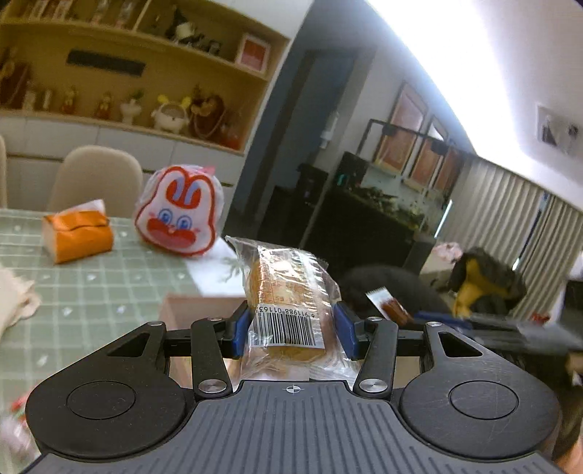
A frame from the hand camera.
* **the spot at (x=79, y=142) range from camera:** 95 centimeters
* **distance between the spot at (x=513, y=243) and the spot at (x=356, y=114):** 345 centimeters
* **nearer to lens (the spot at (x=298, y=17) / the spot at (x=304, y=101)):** the spot at (x=298, y=17)
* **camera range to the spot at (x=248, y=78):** 141 centimeters
